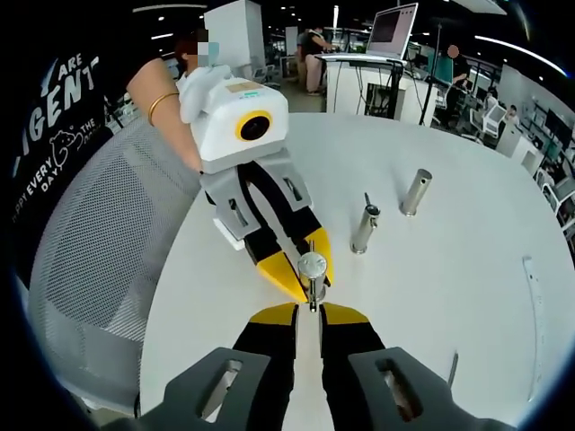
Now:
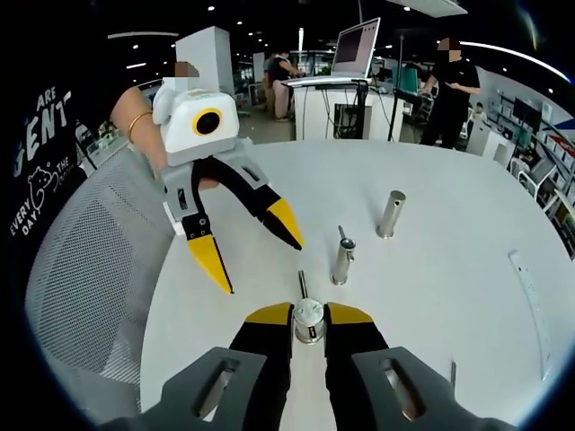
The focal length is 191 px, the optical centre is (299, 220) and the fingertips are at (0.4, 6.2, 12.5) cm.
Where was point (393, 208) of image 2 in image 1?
[419, 186]
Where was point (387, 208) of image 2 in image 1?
[413, 186]
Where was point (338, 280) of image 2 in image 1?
[357, 249]
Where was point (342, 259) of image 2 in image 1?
[365, 226]
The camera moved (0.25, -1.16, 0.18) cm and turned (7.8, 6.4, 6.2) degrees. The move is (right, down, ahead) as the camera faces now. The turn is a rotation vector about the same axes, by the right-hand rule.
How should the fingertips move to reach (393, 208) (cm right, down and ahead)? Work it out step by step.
Same point in image 1: (419, 186)
Lens distortion: too large to triangulate
Estimated depth: about 19.9 cm
Right of the camera: about 10.8 cm
Down from the camera: about -1.4 cm
From the fingertips = (right, down, depth) - fingertips = (10.8, -1.4, 19.9) - (0.4, 6.2, 12.5) = (10.4, -7.6, 7.4) cm
Would the fingertips close on that exact spot? no
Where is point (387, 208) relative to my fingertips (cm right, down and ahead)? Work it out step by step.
Same point in image 1: (413, 186)
Lens distortion: too large to triangulate
Estimated depth: about 20.9 cm
Right of the camera: about 10.5 cm
Down from the camera: about -1.4 cm
From the fingertips = (right, down, depth) - fingertips = (10.5, -1.4, 20.9) - (0.4, 6.2, 12.5) = (10.1, -7.6, 8.4) cm
Would the fingertips close on that exact spot? no
